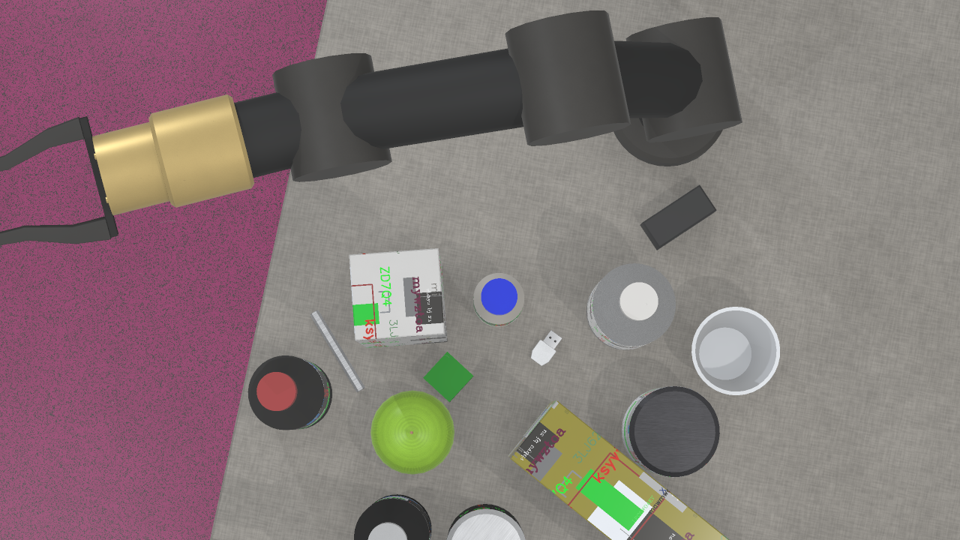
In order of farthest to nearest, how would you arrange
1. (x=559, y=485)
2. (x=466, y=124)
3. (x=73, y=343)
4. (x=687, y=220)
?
1. (x=73, y=343)
2. (x=687, y=220)
3. (x=559, y=485)
4. (x=466, y=124)

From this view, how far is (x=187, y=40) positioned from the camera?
2.833 m

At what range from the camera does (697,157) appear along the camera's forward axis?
2.151 m

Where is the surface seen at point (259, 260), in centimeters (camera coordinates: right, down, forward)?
(-24.7, -1.1, 281.8)

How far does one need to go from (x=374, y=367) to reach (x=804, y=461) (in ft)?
1.237

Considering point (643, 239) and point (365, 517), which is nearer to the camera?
point (365, 517)

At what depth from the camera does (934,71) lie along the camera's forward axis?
2173 millimetres

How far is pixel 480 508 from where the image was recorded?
6.696 feet

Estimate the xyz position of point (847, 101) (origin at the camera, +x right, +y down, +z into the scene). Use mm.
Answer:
(317, -146, 2171)

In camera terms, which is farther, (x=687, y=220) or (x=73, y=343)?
(x=73, y=343)

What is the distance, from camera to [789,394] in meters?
2.156

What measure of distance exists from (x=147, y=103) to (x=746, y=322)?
0.965 meters

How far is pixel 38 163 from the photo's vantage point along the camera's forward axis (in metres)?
2.824

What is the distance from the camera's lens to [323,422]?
2.154 metres

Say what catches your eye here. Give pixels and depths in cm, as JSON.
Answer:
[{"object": "bottle", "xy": [631, 307], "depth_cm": 197.4}, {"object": "cup", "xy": [736, 351], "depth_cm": 215.4}]

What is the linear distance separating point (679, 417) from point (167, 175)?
470 mm

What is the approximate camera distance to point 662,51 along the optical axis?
191.5 centimetres

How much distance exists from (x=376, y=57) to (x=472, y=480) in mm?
374
